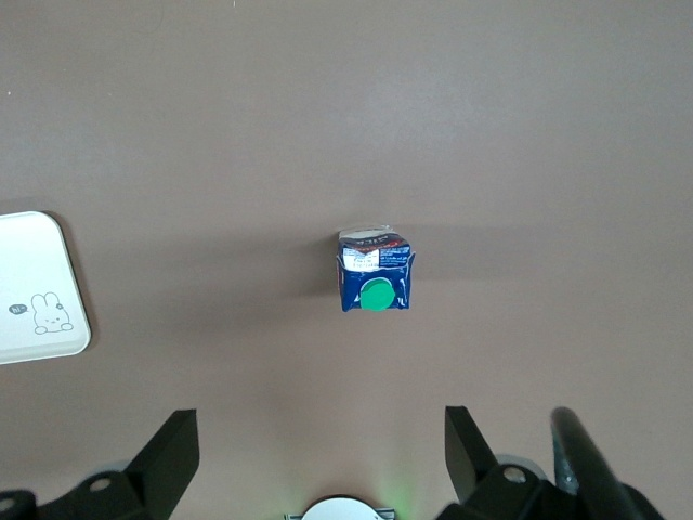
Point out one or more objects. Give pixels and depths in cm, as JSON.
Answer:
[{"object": "milk", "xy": [374, 282], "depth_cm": 40.3}]

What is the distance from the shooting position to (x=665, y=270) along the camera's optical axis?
1.993 feet

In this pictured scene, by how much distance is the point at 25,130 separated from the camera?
0.572 metres

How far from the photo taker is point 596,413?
2.175 feet

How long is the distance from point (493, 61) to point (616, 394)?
539 millimetres

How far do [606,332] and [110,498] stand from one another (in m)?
0.699

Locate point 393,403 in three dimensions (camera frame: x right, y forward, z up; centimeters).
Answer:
(7.1, 66.2, -22.4)

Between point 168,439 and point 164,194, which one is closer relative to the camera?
point 168,439

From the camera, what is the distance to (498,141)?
0.569m

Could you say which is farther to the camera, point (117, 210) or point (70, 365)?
point (70, 365)

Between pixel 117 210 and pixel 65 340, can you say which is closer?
pixel 117 210

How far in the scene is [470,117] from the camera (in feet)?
1.843

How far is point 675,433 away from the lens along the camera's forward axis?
670 millimetres

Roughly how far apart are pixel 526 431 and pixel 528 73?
21.27 inches

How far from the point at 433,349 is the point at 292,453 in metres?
0.289

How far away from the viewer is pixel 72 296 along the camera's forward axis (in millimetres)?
620

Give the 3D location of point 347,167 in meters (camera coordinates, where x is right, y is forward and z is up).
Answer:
(-0.003, 0.579, 0.130)

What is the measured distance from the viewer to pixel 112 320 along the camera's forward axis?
0.634 meters
